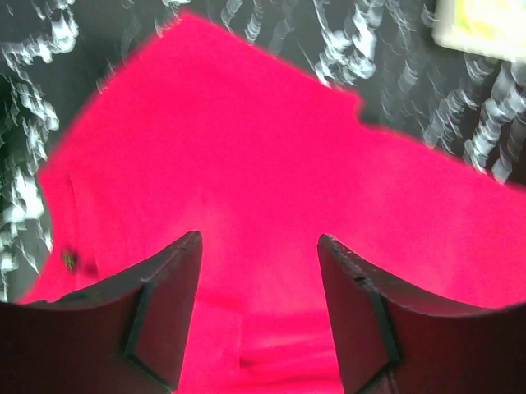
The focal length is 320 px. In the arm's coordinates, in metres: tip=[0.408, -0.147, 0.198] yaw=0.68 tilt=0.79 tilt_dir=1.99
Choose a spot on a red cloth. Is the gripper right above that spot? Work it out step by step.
Red cloth: pixel (210, 139)
Where the gripper would land: (216, 199)
Offset right in the picture ≈ -0.005 m
Offset up in the picture ≈ 0.059 m
Picture right, in the arm's axes = (cos(yaw), sin(yaw)) = (cos(0.68), sin(0.68)) = (0.778, 0.629)
Picture up, in the arm's axes = (-sin(yaw), cos(yaw)) = (-0.629, 0.778)
Move = offset right × picture right + offset up × picture up = -0.005 × (0.778, 0.629) + 0.059 × (-0.629, 0.778) = (-0.041, 0.043) m
Target = tip + move = (0.408, -0.147) + (-0.041, 0.043) = (0.367, -0.104) m
Length of the move = √((-0.041)² + 0.043²) = 0.059 m
Lined up (within 0.02 m)? 0.059 ≥ 0.02, so no
